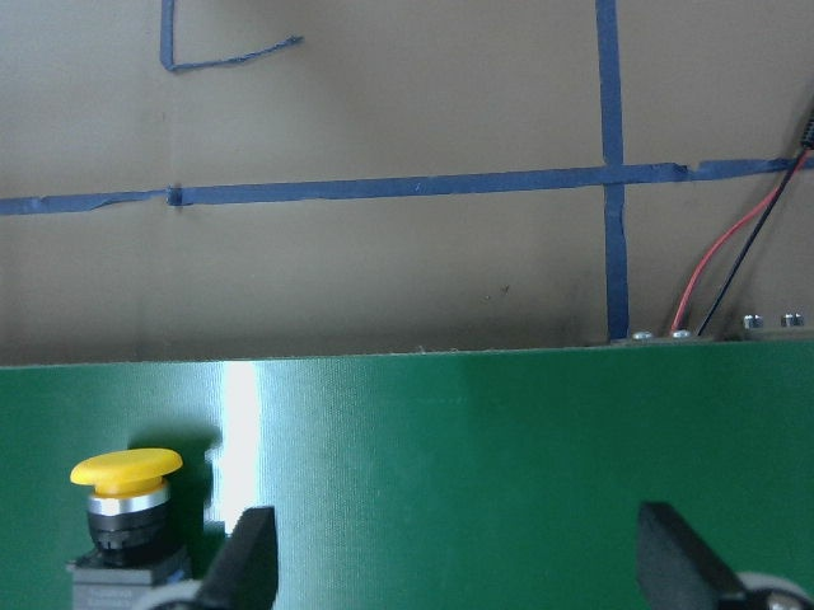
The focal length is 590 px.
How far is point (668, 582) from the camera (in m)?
0.13
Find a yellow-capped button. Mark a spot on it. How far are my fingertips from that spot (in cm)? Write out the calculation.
Where the fingertips would meet: at (453, 517), depth ≈ 16.0 cm
Yellow-capped button: at (134, 470), depth ≈ 23.4 cm
Ahead = object depth - fingertip depth = 23.4 - 16.0 = 7.4 cm
Right of the fingertips ≈ -12.1 cm
Down from the fingertips ≈ 0.8 cm
Distance = √(ahead² + right² + down²) = √(7.4² + (-12.1)² + 0.8²) = 14.2 cm
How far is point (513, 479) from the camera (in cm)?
22.8
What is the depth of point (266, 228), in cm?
32.4
